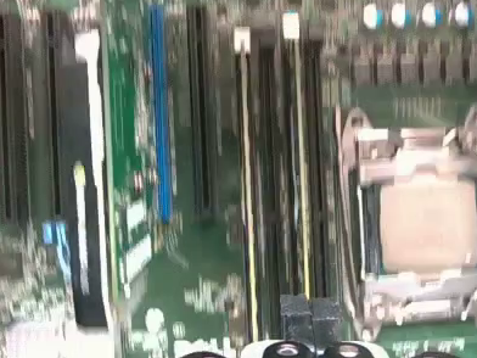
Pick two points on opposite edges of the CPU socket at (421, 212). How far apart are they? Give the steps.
Real size: about 8.5 cm
Endpoints: (415, 130), (431, 320)
Size in the image = sqrt((431 - 415)^2 + (320 - 130)^2) = 191 px
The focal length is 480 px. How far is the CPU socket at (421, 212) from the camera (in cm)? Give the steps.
Distance from the camera = focal length * real size / size in the image = 480 * 8.5 / 191 = 21.4 cm
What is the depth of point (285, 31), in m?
0.197
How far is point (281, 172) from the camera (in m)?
0.211
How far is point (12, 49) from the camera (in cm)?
20.3
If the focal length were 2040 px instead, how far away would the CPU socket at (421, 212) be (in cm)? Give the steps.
Distance from the camera = focal length * real size / size in the image = 2040 * 8.5 / 191 = 90.8 cm
